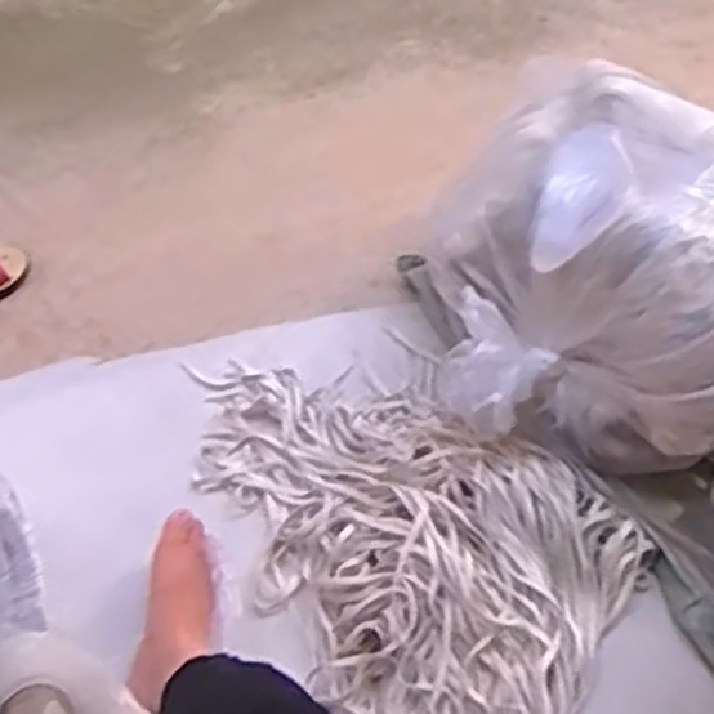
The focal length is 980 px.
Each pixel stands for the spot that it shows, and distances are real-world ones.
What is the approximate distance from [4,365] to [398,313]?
1.711 ft

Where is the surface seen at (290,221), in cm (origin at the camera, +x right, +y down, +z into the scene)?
(-9.5, -19.6, 139.9)

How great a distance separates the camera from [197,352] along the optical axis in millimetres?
1242

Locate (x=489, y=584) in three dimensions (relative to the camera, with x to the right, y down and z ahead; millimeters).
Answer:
(130, 223, 980)

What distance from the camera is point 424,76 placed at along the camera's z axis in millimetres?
1626

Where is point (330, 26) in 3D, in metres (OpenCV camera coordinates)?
(-0.048, -0.599, 1.742)

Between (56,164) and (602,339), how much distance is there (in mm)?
908

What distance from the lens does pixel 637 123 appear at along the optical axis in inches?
44.55

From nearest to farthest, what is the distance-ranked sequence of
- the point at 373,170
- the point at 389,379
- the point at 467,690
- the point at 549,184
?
the point at 467,690, the point at 549,184, the point at 389,379, the point at 373,170

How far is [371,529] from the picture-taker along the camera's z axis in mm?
1047

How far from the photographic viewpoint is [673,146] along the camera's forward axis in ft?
3.578

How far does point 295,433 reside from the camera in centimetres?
116.4

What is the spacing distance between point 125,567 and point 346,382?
0.337m

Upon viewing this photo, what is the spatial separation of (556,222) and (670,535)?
0.362m

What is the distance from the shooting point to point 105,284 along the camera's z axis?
1.341 meters

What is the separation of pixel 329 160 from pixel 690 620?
82.2 centimetres

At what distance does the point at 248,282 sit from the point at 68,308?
0.243 metres

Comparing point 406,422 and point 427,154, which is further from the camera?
point 427,154

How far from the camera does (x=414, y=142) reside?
149.2 cm

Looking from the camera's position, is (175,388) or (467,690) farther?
(175,388)

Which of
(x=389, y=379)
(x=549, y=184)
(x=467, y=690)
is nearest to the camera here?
(x=467, y=690)

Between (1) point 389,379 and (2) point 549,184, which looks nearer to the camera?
(2) point 549,184

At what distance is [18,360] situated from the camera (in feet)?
4.252
